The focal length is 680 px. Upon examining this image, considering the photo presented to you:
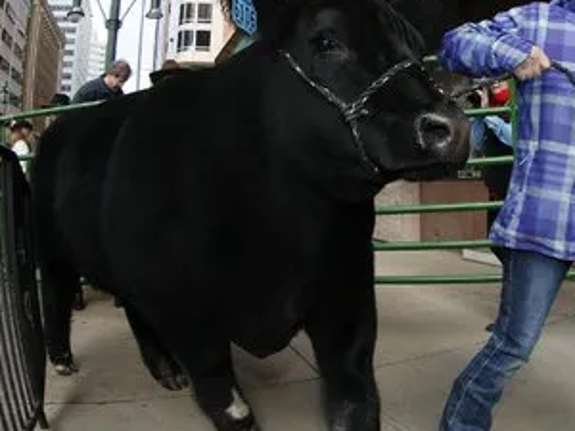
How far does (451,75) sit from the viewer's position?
304 cm

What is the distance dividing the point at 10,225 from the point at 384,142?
1.78 m

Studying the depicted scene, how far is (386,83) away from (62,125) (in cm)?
224

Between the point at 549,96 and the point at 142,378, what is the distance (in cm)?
267

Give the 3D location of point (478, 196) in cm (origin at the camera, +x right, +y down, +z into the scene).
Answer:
(246, -24, 844)

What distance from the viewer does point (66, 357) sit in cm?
397

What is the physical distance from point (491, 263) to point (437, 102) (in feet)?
17.6

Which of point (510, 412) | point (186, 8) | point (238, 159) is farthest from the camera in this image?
point (186, 8)

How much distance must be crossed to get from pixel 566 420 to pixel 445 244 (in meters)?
1.50

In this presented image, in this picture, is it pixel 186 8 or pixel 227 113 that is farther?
pixel 186 8

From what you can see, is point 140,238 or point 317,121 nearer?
point 317,121

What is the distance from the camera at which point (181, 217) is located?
261 centimetres

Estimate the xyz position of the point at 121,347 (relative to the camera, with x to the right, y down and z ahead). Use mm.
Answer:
(-1020, 825, 4588)

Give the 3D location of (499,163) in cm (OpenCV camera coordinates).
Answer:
(130, -32, 399)

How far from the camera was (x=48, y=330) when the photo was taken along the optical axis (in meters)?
3.96

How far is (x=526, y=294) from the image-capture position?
7.07 feet

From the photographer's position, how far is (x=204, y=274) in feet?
8.37

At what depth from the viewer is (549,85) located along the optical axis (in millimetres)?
2154

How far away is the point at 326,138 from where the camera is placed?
221cm

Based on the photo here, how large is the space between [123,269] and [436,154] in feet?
4.82

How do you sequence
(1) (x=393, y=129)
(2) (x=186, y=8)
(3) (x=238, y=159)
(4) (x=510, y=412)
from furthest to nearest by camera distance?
1. (2) (x=186, y=8)
2. (4) (x=510, y=412)
3. (3) (x=238, y=159)
4. (1) (x=393, y=129)

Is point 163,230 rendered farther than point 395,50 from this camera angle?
Yes

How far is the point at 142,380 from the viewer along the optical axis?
3.82 metres
